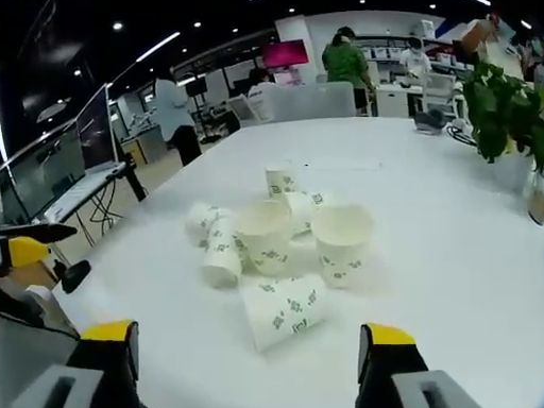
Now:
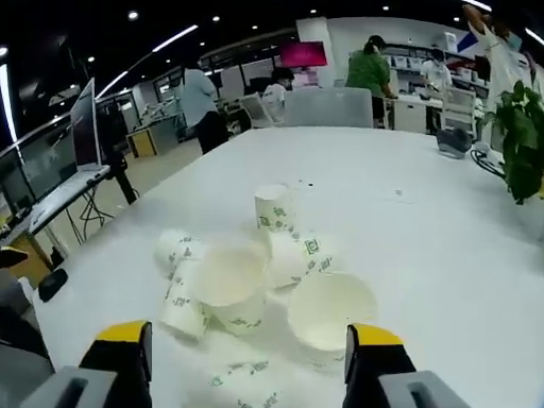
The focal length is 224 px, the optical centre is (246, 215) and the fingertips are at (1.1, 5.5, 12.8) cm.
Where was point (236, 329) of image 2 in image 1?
[267, 267]
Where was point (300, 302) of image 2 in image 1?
[319, 222]
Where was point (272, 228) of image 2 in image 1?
[283, 193]
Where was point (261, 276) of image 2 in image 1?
[284, 220]
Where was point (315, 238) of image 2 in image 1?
[319, 193]
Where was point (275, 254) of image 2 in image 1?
[291, 205]
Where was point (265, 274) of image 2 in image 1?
[286, 220]
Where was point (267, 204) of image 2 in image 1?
[277, 174]
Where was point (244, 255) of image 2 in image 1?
[270, 203]
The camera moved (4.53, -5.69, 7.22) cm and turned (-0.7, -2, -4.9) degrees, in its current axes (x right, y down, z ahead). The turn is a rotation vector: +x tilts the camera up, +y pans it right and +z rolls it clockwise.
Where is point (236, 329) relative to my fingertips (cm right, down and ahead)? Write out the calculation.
In image 1: (267, 267)
Lens distortion: too large to triangulate
Depth ≈ 22.2 cm
Right of the camera ≈ -1.1 cm
Down from the camera ≈ 12.5 cm
From the fingertips = (right, down, depth) - fingertips = (-1.1, 12.5, 22.2) - (1.1, 5.5, 12.8) = (-2.2, 7.0, 9.4) cm
Would the fingertips close on that exact spot? no
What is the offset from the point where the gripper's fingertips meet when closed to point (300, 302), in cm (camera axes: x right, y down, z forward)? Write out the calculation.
In image 1: (319, 222)
Lens distortion: too large to triangulate
Depth ≈ 16.6 cm
Right of the camera ≈ 4.3 cm
Down from the camera ≈ 7.0 cm
From the fingertips = (right, down, depth) - fingertips = (4.3, 7.0, 16.6) - (1.1, 5.5, 12.8) = (3.2, 1.5, 3.8) cm
Would the fingertips close on that exact spot? no
